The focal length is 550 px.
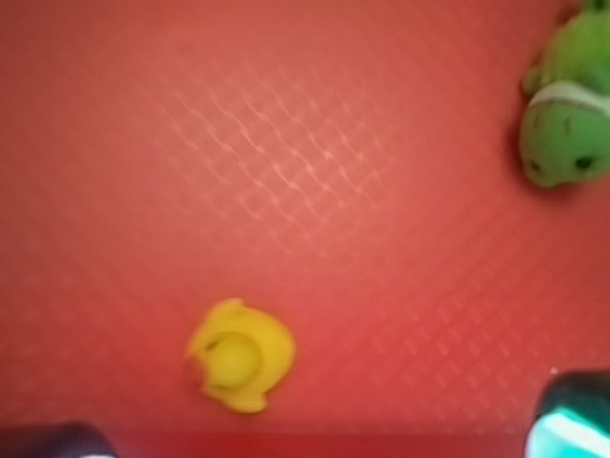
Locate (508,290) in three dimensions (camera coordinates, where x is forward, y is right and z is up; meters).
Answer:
(0.200, 0.076, -0.023)

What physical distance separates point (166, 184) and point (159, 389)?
71mm

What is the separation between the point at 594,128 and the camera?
0.17 metres

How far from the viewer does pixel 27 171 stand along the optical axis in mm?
190

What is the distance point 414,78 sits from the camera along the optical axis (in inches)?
8.19

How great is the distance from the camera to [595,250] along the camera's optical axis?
20.4cm

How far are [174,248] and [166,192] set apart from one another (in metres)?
0.02

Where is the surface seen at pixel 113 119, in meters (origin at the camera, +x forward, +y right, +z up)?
(0.196, -0.067, 0.038)

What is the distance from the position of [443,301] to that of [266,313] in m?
0.07

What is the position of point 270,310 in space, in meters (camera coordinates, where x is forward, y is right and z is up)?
(0.192, -0.012, -0.028)

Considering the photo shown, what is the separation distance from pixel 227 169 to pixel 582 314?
0.14 m

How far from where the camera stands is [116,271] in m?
0.19

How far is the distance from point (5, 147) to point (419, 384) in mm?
167

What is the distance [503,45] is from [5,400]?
0.22 meters

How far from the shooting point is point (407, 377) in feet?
0.63

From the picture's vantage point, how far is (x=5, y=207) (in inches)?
7.39

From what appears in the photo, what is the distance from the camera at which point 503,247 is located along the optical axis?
0.20 metres

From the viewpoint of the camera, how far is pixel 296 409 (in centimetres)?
18.6
